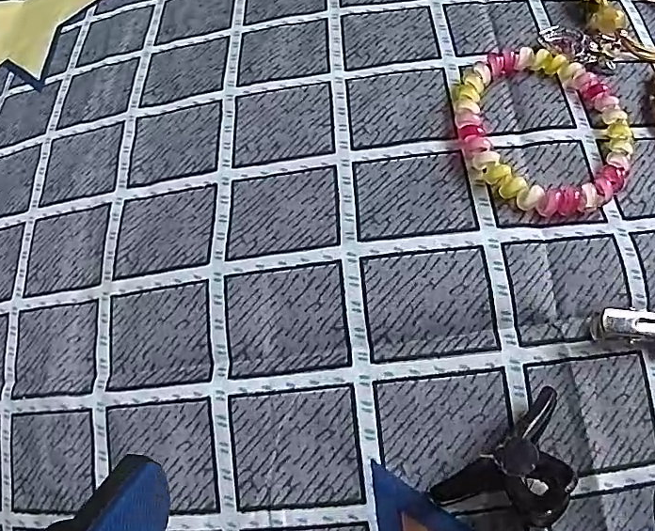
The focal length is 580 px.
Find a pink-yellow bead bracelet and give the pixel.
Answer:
(539, 131)

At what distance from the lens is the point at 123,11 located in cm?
26.4

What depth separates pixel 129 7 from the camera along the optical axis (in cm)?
26.5

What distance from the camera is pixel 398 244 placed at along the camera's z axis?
0.585 feet

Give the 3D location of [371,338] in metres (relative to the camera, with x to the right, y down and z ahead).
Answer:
(0.013, 0.021, 0.169)

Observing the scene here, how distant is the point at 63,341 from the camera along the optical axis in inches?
7.38

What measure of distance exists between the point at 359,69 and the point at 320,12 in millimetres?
42

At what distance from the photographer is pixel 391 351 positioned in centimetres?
16.6

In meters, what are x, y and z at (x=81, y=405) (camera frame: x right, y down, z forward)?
(-0.082, 0.045, 0.176)

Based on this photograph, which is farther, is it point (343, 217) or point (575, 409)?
point (343, 217)

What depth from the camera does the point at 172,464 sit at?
0.163 meters

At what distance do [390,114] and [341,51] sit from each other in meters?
0.040

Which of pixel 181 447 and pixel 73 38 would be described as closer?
pixel 181 447

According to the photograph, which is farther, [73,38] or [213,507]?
[73,38]

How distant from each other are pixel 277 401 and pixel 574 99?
14.9cm

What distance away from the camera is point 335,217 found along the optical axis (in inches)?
7.42

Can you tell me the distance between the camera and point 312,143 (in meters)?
0.205
